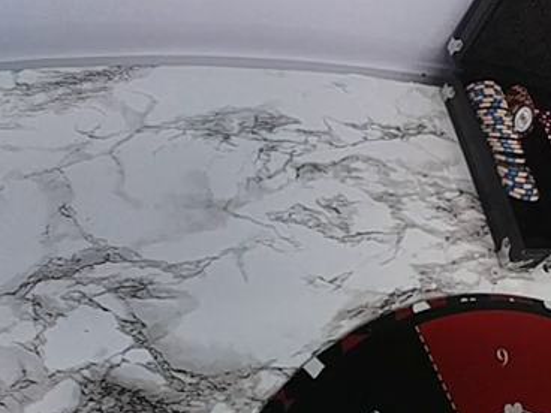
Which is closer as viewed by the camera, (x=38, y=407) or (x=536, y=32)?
(x=38, y=407)

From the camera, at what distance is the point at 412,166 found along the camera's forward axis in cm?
42.9

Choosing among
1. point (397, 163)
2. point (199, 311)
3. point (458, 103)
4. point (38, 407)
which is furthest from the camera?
point (458, 103)

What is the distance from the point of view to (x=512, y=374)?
0.33 meters

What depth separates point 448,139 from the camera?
45.7cm

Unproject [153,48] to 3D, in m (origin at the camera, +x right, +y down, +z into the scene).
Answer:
(-0.114, -0.145, 0.444)

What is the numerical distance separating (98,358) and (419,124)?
1.124 ft

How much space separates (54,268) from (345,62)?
33.0 cm

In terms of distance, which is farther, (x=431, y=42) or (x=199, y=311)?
(x=431, y=42)

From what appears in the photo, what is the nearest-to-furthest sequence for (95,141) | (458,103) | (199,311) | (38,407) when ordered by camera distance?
(38,407)
(199,311)
(95,141)
(458,103)

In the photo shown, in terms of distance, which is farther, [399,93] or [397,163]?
[399,93]

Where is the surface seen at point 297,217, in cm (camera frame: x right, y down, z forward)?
(1.6, 0.8, 37.6)

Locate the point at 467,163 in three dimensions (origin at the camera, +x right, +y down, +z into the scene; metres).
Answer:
(0.176, -0.042, 0.443)

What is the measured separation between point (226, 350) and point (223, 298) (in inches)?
1.42

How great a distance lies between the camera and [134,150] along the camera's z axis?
38.3cm

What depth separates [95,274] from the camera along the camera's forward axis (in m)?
0.32

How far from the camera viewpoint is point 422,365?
0.33 m

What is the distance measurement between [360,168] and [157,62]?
204mm

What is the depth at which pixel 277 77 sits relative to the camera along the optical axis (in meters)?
0.46

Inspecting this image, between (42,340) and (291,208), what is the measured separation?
0.20 metres

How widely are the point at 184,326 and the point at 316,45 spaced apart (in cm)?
29.5

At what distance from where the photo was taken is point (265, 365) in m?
0.31

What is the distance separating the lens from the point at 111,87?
414 millimetres
